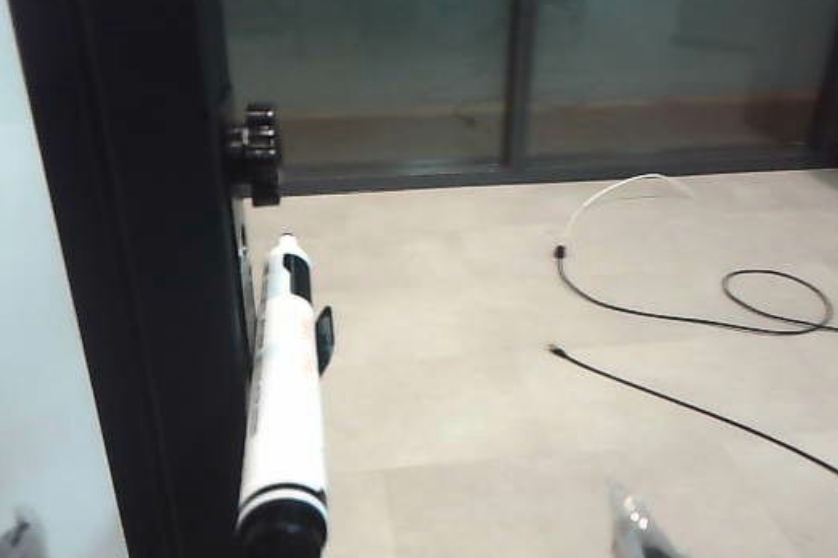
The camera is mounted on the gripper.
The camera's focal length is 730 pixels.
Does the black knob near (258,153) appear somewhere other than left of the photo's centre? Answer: no
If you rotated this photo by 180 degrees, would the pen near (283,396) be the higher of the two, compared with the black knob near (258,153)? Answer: yes
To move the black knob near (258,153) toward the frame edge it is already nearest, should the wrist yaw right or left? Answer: right
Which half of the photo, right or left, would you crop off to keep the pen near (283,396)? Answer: right
